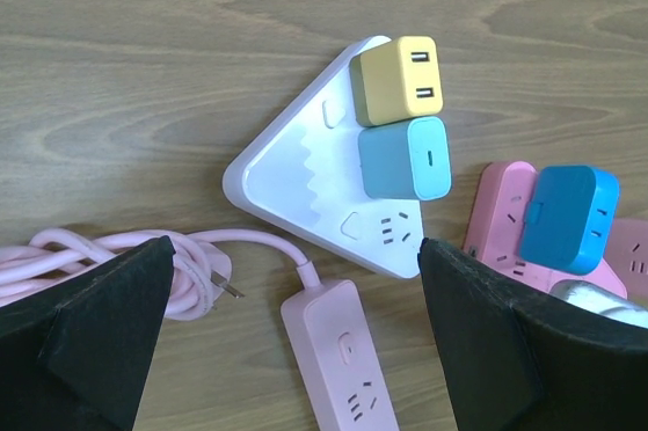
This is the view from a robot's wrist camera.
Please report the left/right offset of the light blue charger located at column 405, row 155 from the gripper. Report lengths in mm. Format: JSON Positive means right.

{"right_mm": 52}

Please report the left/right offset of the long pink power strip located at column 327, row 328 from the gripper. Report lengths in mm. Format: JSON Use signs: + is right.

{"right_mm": 14}

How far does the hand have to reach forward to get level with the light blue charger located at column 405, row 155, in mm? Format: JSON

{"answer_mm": 80}

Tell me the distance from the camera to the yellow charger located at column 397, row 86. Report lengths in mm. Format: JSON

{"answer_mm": 227}

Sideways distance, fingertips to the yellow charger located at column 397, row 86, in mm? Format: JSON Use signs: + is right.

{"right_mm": 48}

